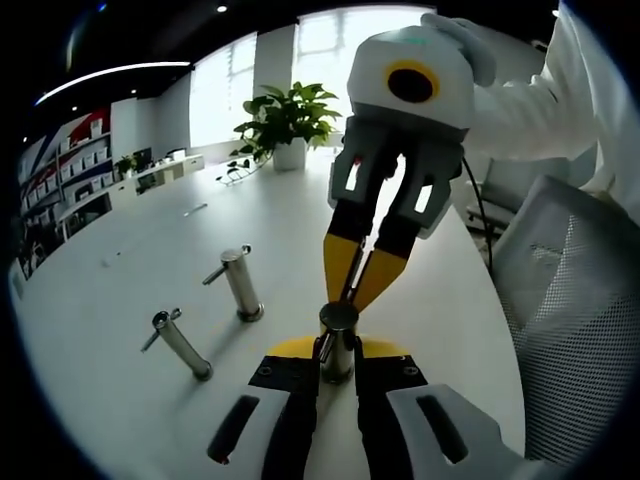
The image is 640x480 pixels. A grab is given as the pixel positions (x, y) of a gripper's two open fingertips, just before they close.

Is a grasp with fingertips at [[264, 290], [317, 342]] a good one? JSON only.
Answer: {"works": false, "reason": "misses"}

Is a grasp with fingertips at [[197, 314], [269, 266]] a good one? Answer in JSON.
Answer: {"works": true}

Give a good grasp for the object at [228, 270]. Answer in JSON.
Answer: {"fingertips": [[217, 287], [263, 288]]}

